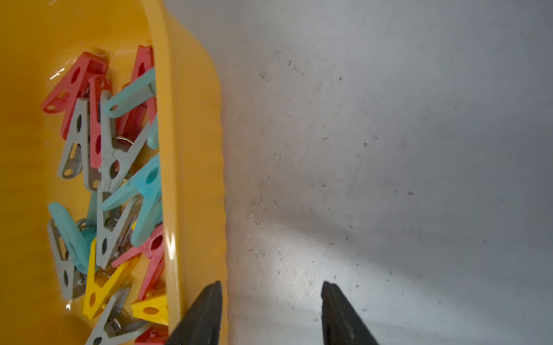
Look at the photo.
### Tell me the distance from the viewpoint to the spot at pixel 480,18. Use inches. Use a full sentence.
In this image, the depth of the spot at pixel 480,18 is roughly 4.2 inches.

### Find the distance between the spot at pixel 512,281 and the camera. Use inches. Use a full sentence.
The distance between the lens and the spot at pixel 512,281 is 4.5 inches.

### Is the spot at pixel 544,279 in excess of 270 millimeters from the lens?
No

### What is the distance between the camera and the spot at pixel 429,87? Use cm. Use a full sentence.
The z-distance from the camera to the spot at pixel 429,87 is 11.4 centimeters.

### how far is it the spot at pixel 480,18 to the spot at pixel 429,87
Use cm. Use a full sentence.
The spot at pixel 480,18 and the spot at pixel 429,87 are 3.4 centimeters apart.

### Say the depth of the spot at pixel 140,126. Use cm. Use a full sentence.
Measured from the camera, the spot at pixel 140,126 is 15.5 centimeters away.

